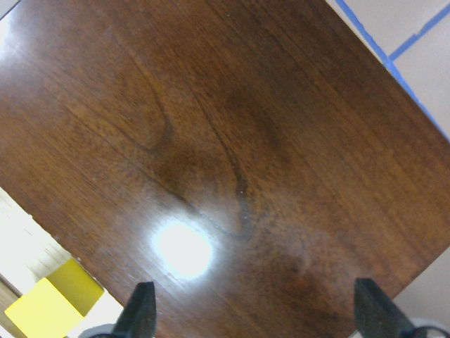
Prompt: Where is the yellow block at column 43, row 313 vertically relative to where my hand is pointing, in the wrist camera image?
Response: Move 0.077 m down.

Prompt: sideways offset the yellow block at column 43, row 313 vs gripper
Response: For the yellow block at column 43, row 313: 0.169 m to the left.

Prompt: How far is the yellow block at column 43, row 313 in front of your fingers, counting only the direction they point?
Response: 0.106 m along the approach axis.

